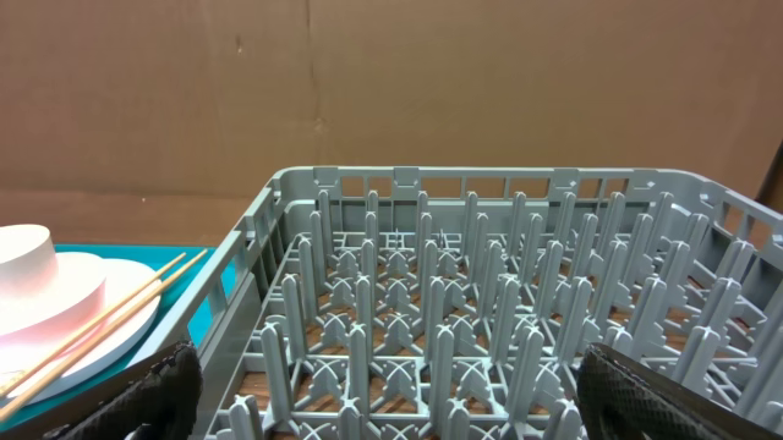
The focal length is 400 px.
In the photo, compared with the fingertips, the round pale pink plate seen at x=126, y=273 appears higher.
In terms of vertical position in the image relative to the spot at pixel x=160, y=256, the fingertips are further down.
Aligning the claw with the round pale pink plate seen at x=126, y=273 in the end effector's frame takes 10.4 in to the left and 5.7 in down.
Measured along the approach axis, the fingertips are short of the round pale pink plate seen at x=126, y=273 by 10.4 in.
